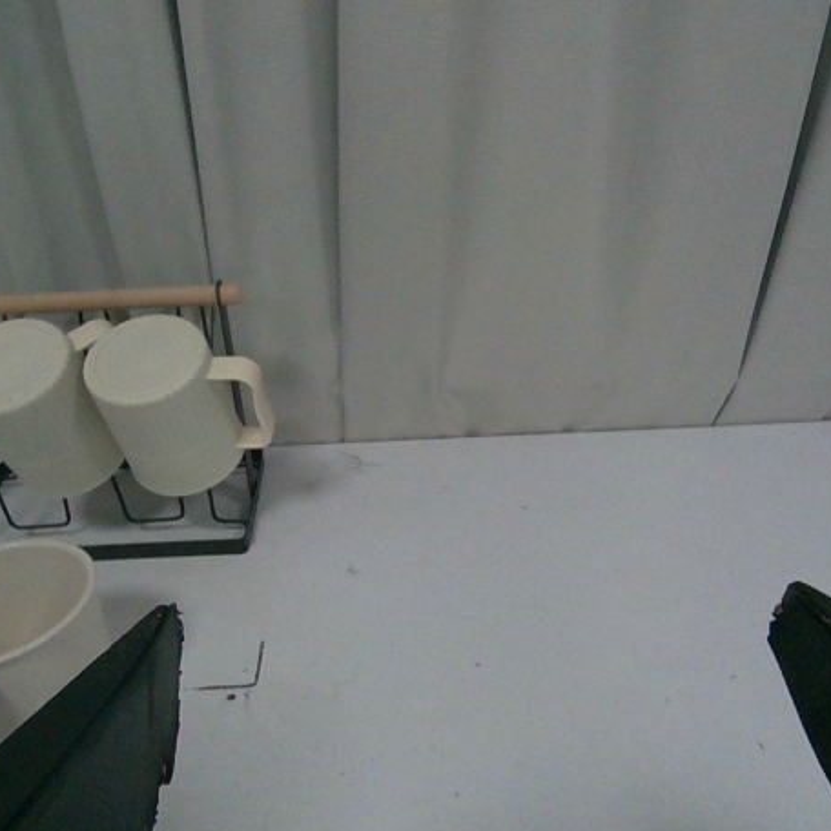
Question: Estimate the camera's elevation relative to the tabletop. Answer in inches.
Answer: 13.1

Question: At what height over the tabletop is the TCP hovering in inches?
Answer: 10.3

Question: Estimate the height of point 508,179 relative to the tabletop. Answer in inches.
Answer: 9.1

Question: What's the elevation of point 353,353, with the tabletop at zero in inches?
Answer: 3.8

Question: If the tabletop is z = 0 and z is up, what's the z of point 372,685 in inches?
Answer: 0.0

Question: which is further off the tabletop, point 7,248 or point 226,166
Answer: point 226,166

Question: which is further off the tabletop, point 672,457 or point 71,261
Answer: point 71,261

